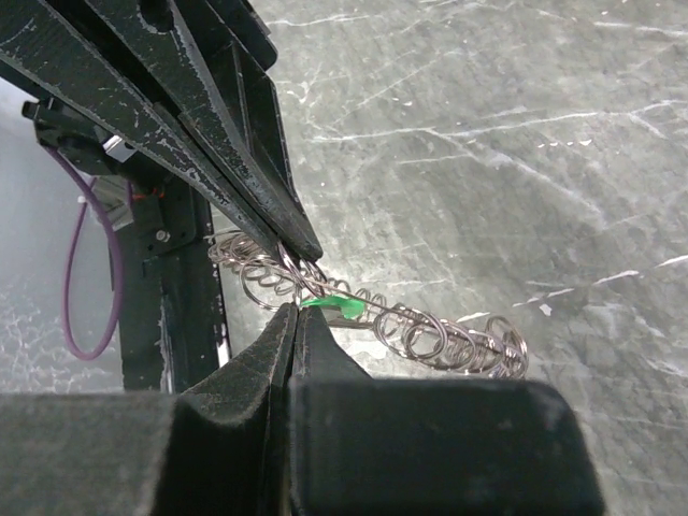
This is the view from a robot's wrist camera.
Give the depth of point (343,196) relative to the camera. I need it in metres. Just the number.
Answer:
0.410
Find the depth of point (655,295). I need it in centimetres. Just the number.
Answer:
31.5
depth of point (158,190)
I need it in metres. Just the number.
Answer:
0.467
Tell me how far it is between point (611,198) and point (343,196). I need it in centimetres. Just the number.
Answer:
20.3
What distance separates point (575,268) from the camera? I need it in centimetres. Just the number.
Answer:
33.5
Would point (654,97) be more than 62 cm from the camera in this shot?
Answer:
no
